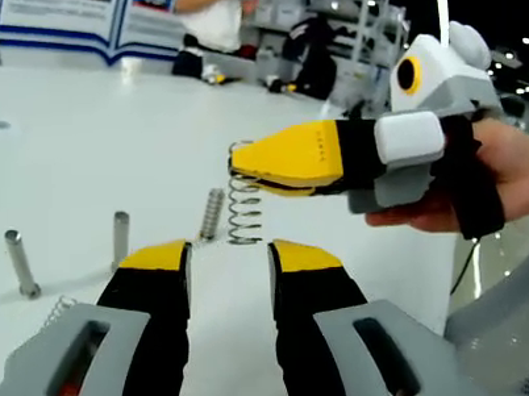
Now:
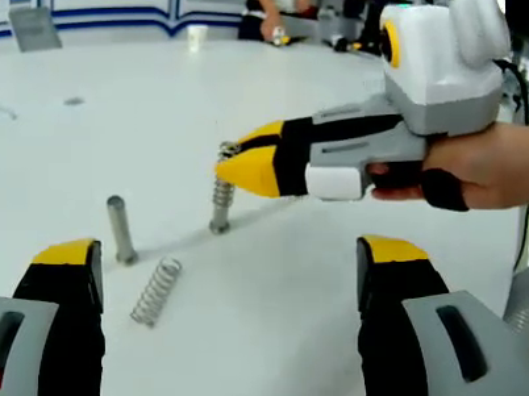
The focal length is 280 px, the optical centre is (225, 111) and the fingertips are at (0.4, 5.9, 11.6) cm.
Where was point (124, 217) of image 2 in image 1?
[21, 252]
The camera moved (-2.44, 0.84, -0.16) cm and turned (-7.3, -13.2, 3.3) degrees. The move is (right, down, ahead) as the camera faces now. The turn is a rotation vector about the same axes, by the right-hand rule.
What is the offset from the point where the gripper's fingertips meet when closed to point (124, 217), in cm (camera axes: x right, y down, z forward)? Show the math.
Same point in image 1: (21, 252)
Lens distortion: too large to triangulate
Depth ≈ 15.9 cm
Right of the camera ≈ -6.3 cm
Down from the camera ≈ 6.7 cm
Offset = (right, down, depth) − fingertips = (-6.3, 6.7, 15.9) − (0.4, 5.9, 11.6) = (-6.7, 0.8, 4.3) cm
Would closing now pinch that exact spot? no
